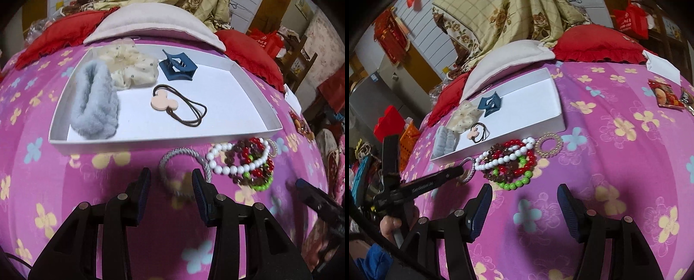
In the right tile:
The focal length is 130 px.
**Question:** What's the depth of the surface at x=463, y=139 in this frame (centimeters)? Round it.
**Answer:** About 32 cm.

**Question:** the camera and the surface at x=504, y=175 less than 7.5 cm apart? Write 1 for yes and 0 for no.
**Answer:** 0

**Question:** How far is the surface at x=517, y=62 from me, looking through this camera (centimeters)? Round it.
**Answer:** 38 cm, roughly.

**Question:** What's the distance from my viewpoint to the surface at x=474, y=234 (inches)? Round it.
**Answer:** Looks like 3 in.

